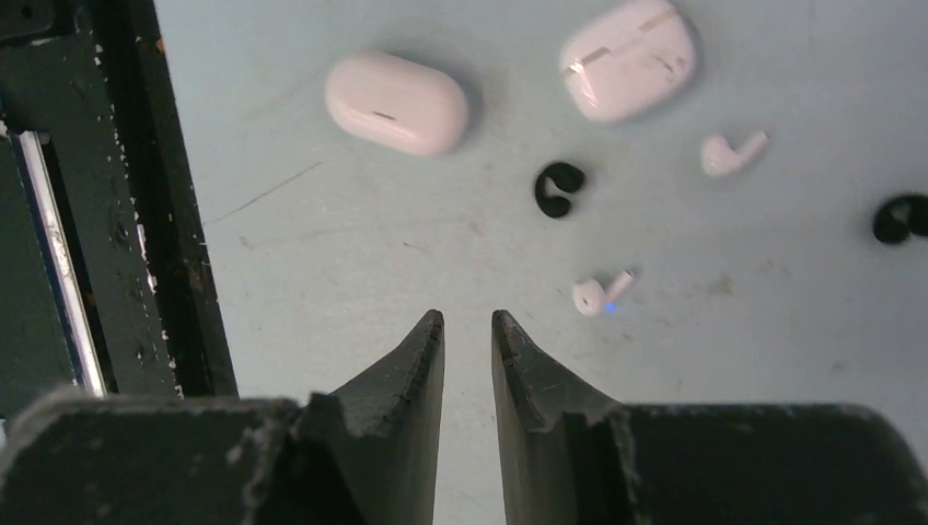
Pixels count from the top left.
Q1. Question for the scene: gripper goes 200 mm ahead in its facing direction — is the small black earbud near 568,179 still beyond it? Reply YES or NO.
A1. NO

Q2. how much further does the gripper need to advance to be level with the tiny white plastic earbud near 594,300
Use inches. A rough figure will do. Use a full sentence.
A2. In the pointing direction, the distance still to close between the jaws and the tiny white plastic earbud near 594,300 is 2 in.

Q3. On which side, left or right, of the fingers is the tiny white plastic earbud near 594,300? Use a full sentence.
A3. Compared with the jaws, the tiny white plastic earbud near 594,300 is off to the right.

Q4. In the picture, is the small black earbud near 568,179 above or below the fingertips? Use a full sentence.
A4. In the picture, the small black earbud near 568,179 is above the fingertips.

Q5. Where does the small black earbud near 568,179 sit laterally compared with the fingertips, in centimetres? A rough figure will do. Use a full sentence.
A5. Seen from the wrist camera, the small black earbud near 568,179 is offset from the fingertips by 5 cm to the right.

